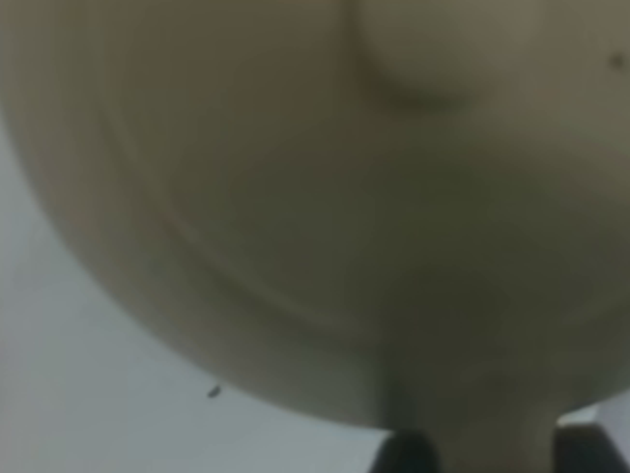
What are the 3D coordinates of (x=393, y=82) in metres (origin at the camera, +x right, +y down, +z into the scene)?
(0.010, -0.021, 0.156)

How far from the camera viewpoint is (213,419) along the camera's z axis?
0.33m

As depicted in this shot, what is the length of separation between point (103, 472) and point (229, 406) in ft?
0.12

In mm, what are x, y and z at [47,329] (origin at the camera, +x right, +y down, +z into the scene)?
(-60, 21, 273)

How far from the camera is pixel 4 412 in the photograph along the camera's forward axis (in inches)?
11.03

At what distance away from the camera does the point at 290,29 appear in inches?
6.12

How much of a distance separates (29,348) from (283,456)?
106mm

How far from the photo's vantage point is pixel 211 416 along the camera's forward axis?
32.4cm

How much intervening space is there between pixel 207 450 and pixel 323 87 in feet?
0.64

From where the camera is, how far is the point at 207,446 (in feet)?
1.09

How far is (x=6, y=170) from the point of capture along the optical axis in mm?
241

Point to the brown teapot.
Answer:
[437, 64]

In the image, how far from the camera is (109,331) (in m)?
0.28

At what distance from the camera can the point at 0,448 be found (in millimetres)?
286
